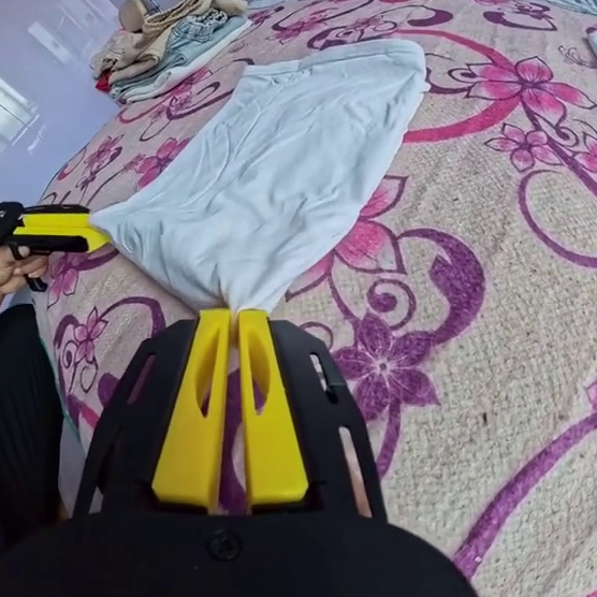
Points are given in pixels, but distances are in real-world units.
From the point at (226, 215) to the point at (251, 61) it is 451 millimeters.
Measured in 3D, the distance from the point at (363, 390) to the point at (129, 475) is 146 millimeters.
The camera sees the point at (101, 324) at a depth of 282 millimeters.
